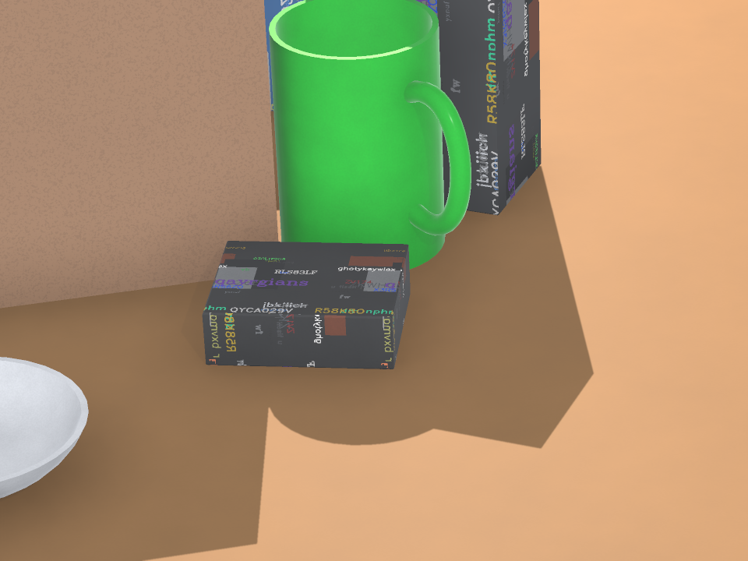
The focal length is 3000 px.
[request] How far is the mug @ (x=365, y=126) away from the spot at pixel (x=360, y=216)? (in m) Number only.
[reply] 0.05
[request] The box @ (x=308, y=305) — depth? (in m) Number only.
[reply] 1.35
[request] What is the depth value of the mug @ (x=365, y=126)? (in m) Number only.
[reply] 1.39
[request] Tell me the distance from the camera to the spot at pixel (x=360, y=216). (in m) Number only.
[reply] 1.41
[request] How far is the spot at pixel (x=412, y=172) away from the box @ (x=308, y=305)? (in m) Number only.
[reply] 0.10
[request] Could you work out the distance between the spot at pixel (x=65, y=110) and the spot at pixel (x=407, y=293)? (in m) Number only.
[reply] 0.18
